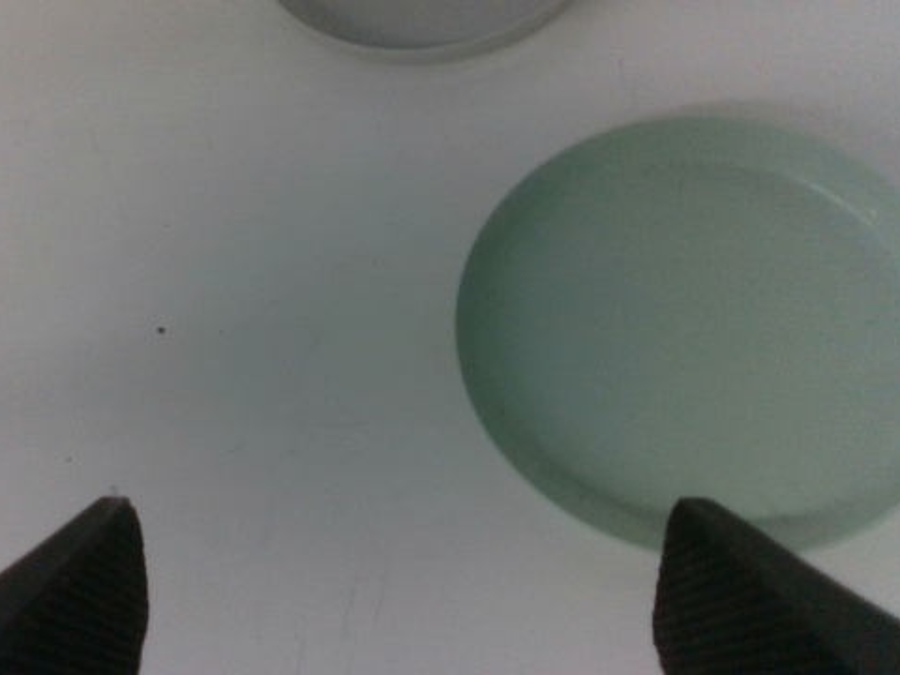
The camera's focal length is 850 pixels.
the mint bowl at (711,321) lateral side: right
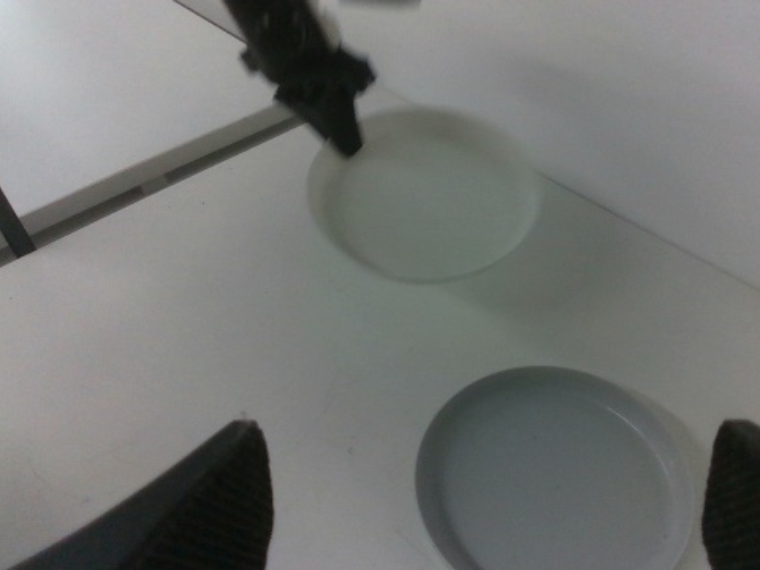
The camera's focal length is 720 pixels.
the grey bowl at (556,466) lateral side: right
